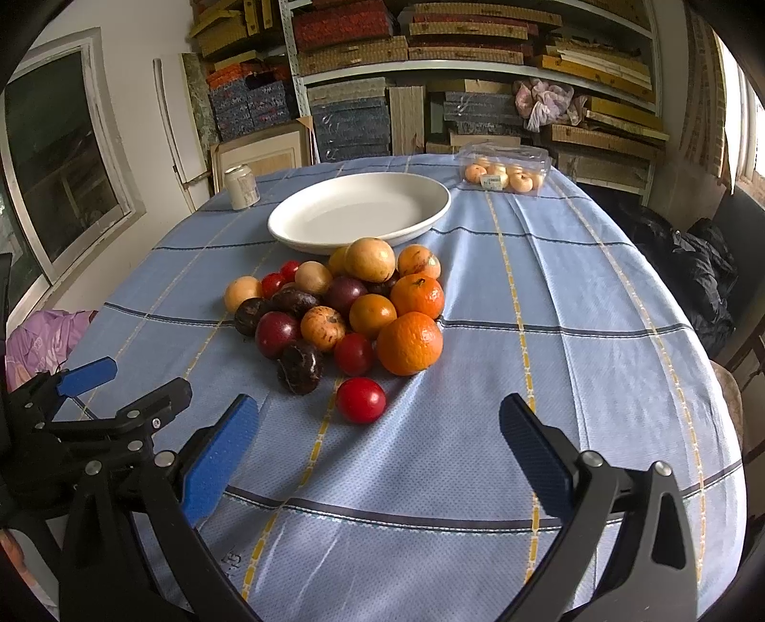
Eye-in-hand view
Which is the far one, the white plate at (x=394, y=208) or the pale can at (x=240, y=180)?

The pale can, it's more distant.

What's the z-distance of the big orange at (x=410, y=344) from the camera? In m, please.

The camera is 0.20 m from the big orange at (x=410, y=344).

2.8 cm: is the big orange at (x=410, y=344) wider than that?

yes

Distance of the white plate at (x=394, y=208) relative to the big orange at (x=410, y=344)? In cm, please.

Close to 29 cm.

